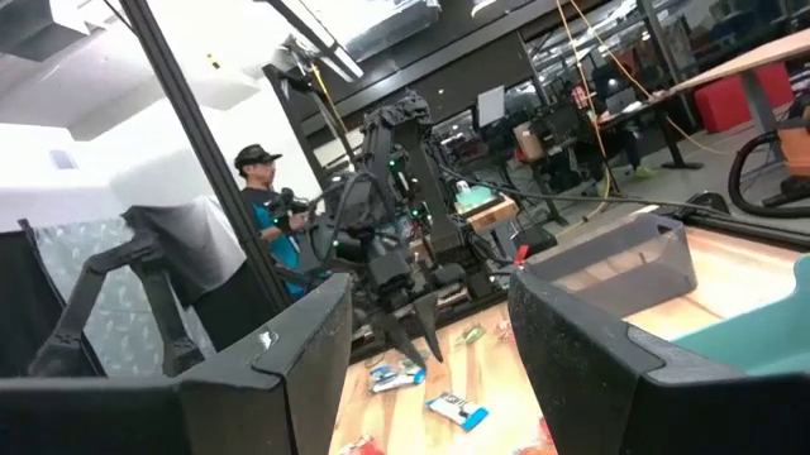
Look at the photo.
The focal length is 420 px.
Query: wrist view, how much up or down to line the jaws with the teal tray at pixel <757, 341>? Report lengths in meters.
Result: 0.156 down
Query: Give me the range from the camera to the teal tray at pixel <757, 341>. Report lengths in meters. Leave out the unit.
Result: 0.340
